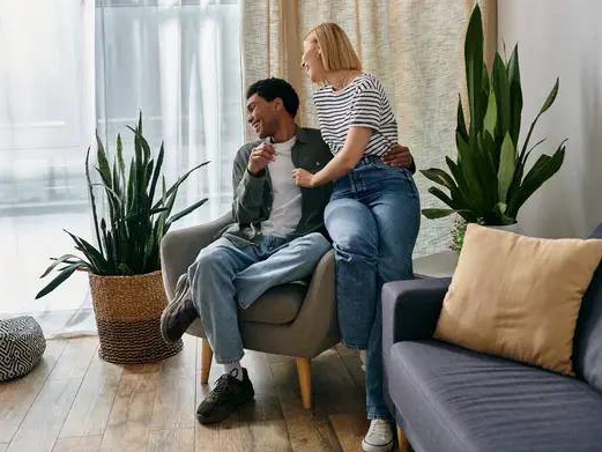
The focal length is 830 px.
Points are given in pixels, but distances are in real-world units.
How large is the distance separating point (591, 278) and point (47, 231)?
2.80 m

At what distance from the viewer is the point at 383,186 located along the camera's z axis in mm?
3099

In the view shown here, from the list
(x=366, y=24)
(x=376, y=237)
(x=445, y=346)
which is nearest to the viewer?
(x=445, y=346)

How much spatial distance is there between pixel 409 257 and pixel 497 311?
2.16 ft

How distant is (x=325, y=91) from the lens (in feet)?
10.7

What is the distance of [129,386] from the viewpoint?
330 centimetres

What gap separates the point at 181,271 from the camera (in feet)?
10.6

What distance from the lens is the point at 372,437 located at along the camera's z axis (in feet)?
8.68

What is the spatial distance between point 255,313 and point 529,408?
124 cm

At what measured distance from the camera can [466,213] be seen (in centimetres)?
324

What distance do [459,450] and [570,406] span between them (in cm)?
31

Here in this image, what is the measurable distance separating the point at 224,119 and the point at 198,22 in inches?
19.1

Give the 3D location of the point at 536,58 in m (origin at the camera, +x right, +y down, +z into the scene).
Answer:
(1.00, -0.71, 3.51)

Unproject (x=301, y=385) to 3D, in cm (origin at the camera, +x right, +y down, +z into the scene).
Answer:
(0, 58, 303)

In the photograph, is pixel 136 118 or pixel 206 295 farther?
pixel 136 118

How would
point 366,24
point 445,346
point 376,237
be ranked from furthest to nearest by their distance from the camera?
point 366,24 > point 376,237 > point 445,346

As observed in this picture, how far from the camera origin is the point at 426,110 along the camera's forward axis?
406 centimetres

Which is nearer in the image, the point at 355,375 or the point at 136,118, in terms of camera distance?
the point at 355,375

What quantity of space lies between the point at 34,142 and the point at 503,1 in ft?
7.75

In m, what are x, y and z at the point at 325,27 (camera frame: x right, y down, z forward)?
(0.09, -0.77, 3.22)

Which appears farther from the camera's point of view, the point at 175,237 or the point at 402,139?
the point at 402,139

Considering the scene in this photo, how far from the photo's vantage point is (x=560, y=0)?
3.23 metres

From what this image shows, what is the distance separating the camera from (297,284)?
116 inches
